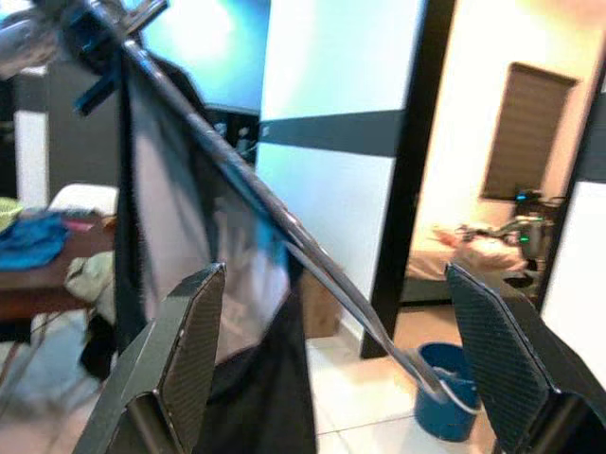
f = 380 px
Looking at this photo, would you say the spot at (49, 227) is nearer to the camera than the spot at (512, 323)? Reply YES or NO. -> NO
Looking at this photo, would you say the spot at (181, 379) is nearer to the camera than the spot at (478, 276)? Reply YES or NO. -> YES
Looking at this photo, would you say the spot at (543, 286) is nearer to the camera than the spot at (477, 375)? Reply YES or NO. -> NO
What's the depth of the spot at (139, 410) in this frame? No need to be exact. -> About 7cm
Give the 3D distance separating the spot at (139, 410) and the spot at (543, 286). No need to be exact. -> About 116cm
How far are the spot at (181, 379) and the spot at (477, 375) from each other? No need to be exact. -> About 7cm
